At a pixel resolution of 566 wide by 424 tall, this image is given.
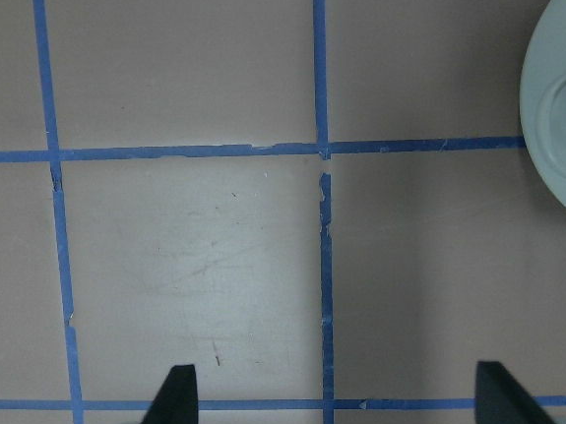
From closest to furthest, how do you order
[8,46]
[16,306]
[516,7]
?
[516,7]
[8,46]
[16,306]

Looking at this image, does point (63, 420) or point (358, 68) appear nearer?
point (358, 68)

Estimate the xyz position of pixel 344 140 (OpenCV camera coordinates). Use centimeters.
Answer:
(5.3, -6.2, 39.3)

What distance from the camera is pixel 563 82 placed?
0.26 metres

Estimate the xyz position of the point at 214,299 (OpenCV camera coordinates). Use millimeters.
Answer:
(-63, 80, 420)

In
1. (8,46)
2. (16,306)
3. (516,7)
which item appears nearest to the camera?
(516,7)

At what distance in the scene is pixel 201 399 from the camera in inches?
17.11

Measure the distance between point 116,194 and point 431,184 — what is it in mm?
278

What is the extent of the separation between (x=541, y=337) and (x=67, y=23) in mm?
501

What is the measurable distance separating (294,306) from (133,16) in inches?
11.36

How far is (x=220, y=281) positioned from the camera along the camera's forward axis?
41.7 centimetres

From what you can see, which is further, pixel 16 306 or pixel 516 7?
pixel 16 306

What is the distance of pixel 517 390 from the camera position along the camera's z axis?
122 mm

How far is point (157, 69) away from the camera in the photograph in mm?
395

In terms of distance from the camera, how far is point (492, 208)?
393mm

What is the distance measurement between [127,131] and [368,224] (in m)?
0.23

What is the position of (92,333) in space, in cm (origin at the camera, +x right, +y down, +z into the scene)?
(-17.8, 11.4, 43.2)

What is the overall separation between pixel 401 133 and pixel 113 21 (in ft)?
0.86

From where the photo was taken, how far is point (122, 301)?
0.43 meters

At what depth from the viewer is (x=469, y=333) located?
1.343ft

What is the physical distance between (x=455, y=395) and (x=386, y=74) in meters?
0.30

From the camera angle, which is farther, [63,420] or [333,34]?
[63,420]

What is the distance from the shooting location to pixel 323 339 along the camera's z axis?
419mm
